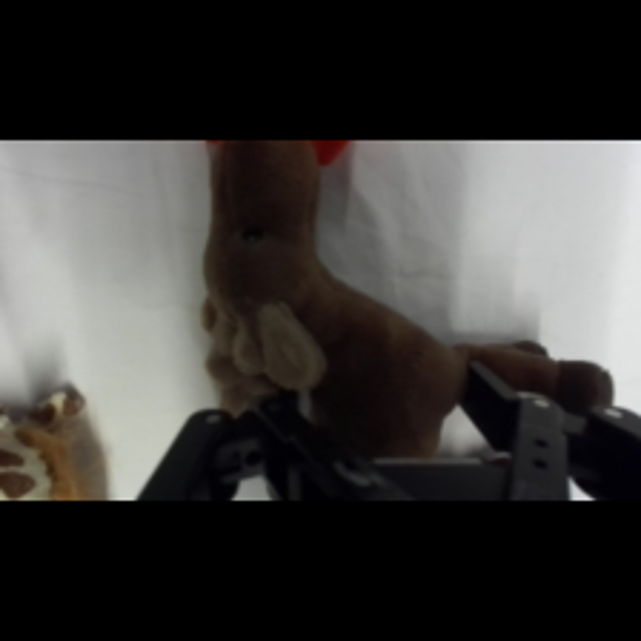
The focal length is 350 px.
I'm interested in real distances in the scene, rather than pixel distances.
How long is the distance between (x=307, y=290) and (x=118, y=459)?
124mm

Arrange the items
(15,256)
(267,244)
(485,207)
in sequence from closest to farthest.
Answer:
(267,244) < (15,256) < (485,207)

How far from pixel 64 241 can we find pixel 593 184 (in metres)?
0.242

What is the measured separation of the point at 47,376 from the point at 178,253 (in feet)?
0.256

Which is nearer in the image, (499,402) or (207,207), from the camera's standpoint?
(499,402)

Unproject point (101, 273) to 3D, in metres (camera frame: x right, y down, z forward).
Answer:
(-0.092, -0.022, 0.145)

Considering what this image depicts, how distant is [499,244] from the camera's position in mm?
168

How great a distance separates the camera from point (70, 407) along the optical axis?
15.0 centimetres

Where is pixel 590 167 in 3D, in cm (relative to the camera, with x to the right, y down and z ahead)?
(13.0, -7.7, 16.8)

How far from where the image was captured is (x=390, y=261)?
161 mm

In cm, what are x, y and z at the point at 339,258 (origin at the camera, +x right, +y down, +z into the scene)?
(0.8, -3.0, 15.8)

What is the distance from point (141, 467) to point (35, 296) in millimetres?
88

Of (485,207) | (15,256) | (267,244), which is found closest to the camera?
(267,244)

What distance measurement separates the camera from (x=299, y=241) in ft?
0.369

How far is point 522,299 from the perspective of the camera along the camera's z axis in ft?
0.572

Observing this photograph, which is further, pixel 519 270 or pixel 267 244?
pixel 519 270

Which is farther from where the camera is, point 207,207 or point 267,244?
point 207,207

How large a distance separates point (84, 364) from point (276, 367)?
3.75 inches

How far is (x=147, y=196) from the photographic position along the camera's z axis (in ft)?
0.468

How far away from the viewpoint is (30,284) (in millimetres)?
142

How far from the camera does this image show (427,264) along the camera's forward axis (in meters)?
0.164

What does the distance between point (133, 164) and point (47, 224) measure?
0.042m

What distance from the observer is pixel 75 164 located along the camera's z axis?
0.450ft
